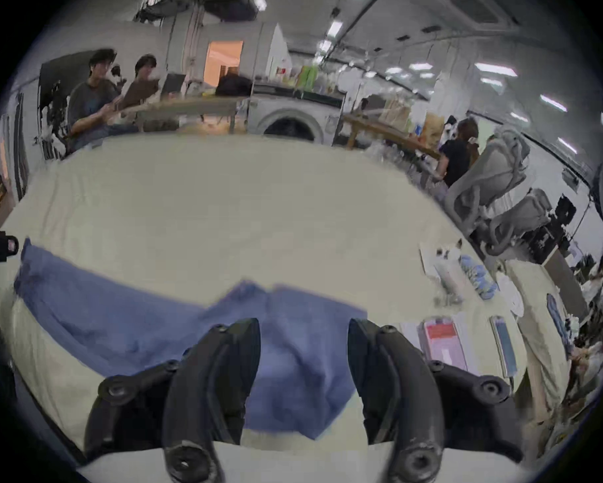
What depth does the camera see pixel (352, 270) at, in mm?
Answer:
290
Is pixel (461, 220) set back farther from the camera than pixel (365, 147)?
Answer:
no
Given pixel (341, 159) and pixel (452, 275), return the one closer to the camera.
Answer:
pixel (452, 275)
